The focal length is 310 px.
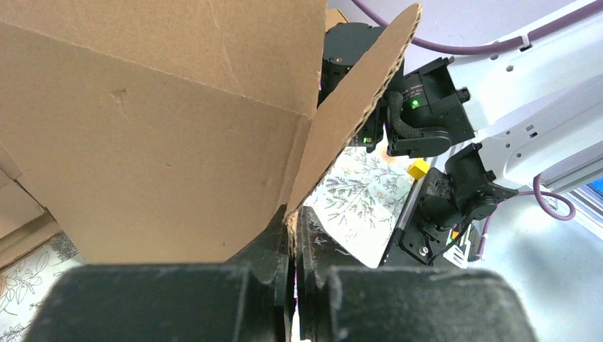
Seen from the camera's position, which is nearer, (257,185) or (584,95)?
(257,185)

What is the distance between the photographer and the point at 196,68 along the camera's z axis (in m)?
0.117

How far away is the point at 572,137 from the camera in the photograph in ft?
1.053

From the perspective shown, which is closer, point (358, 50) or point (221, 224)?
point (221, 224)

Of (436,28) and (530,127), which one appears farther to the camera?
(436,28)

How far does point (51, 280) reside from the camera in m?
0.300

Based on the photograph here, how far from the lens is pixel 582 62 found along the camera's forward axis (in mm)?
243

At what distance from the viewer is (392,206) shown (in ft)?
1.659

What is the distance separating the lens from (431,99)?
0.280 meters

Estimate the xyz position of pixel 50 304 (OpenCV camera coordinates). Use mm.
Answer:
(-26, 13, 31)

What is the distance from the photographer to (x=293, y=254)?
3.69 inches

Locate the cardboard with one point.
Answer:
[141,135]

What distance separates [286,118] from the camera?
4.60 inches

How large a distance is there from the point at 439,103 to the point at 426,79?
3.2 centimetres

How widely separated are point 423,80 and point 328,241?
0.824ft

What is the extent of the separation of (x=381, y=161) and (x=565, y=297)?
1.307ft

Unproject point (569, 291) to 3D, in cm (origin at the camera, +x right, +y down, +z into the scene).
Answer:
(47.8, 20.9, 54.2)

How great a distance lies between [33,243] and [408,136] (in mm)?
378
